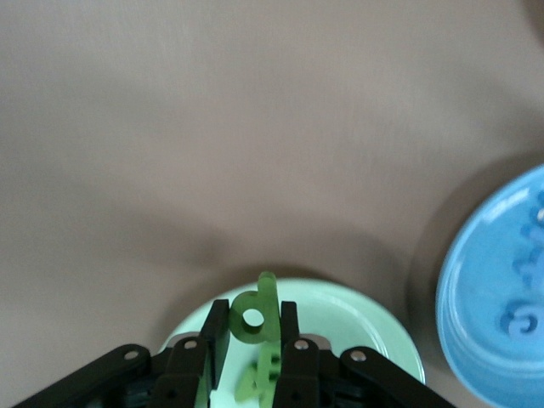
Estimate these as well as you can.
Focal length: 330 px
> distance camera the spot at pixel [501, 15]
[millimetres]
It's about 211 mm away.
> What's the camera depth reading for the spot at pixel [155, 311] in millimetres?
Roughly 239 mm.
> Let me know the depth of the spot at pixel [20, 291]. [millimetres]
Estimated at 230 mm.
> Given 120 mm, is the spot at pixel [181, 157] nearer the camera than that? Reply YES or NO.
NO
